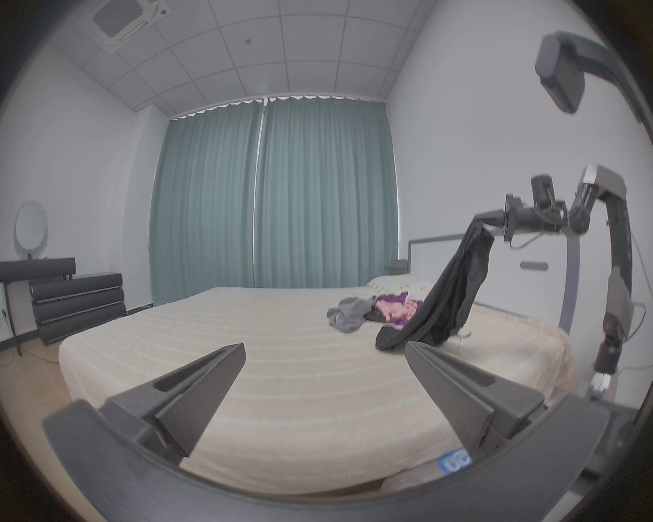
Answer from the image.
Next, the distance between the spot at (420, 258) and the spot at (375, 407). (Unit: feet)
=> Looks like 5 feet.
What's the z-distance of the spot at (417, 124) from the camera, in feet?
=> It's roughly 4 feet from the lens.
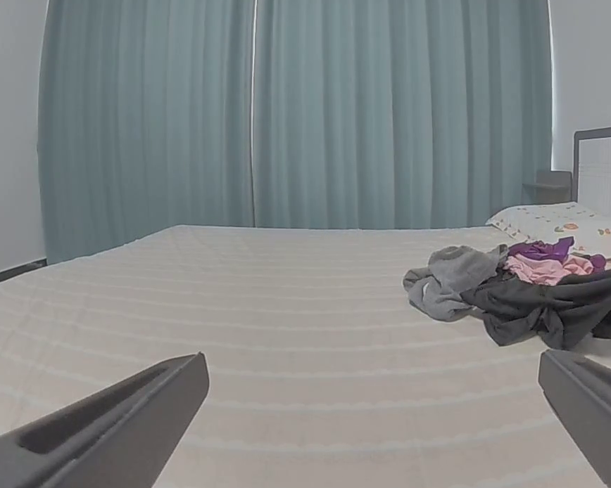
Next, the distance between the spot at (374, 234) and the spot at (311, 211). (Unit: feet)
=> Looks like 2 feet.
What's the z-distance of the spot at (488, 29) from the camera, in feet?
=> It's roughly 5 feet from the lens.
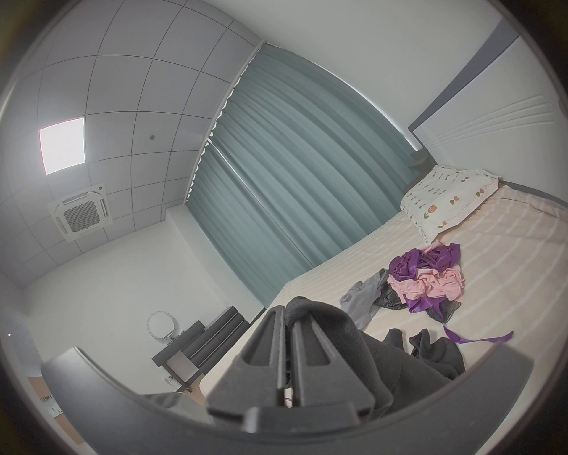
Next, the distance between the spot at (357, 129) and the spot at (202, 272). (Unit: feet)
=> Looks like 11 feet.
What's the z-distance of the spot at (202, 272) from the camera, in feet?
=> It's roughly 9 feet from the lens.
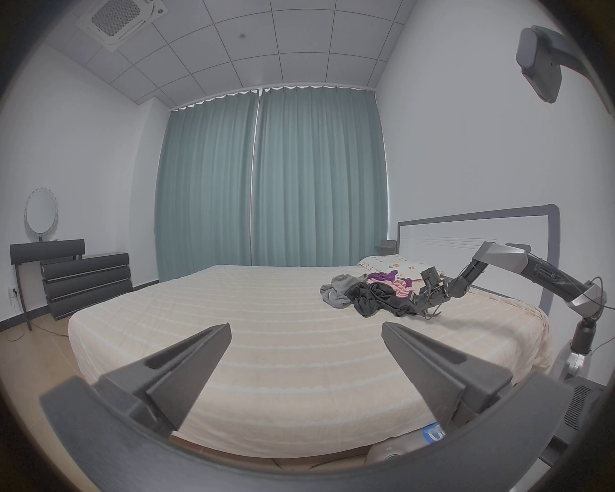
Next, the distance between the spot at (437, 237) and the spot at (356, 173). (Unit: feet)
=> Looks like 4 feet.
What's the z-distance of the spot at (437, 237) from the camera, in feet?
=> It's roughly 3 feet from the lens.
